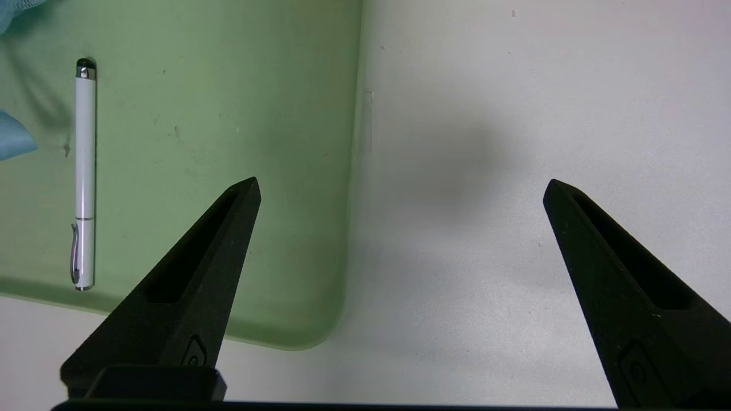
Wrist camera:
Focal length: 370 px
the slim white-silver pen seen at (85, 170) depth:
21.8 centimetres.
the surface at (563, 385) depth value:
19.6 centimetres.
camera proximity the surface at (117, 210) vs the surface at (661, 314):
The surface at (661, 314).
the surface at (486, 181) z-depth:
18.6 centimetres.
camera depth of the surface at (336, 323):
21.3 centimetres.
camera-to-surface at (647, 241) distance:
17.8 centimetres.
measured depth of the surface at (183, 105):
20.7 centimetres.
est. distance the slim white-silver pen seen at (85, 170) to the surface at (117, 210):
2.8 centimetres.
